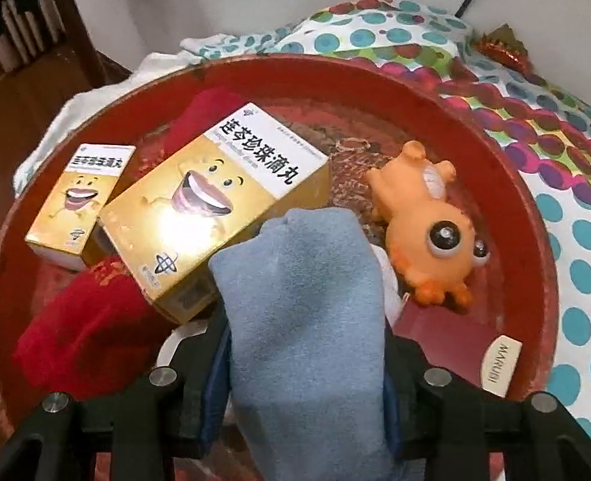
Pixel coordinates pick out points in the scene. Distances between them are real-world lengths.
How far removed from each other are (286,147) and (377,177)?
62mm

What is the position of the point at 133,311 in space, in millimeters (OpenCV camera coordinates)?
(-69, 31, 146)

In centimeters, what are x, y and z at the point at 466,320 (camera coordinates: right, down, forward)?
(7.5, 3.6, 14.8)

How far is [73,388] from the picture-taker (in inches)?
5.22

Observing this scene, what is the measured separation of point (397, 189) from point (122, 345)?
0.489ft

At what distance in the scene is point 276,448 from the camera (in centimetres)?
8.5

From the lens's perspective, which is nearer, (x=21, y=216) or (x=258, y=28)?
(x=21, y=216)

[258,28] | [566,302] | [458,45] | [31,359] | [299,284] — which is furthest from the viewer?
[258,28]

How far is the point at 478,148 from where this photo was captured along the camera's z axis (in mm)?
199

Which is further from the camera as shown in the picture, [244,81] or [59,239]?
[244,81]

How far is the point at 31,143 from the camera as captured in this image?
1.309 m

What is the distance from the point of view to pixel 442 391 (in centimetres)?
7.3

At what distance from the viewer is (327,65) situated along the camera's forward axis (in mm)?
249

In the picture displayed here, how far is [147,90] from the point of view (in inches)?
9.79

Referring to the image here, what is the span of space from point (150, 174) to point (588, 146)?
0.334m

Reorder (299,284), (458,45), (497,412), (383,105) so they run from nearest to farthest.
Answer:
(497,412) < (299,284) < (383,105) < (458,45)

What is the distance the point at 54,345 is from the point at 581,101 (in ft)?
1.515

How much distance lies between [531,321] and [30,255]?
293mm

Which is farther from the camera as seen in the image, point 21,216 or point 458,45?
point 458,45

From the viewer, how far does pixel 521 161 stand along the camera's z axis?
234mm

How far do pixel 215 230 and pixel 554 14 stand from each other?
37.0 centimetres

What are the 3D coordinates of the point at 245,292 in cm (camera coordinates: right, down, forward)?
(-1.3, 1.4, 9.8)

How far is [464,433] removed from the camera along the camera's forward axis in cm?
6.0
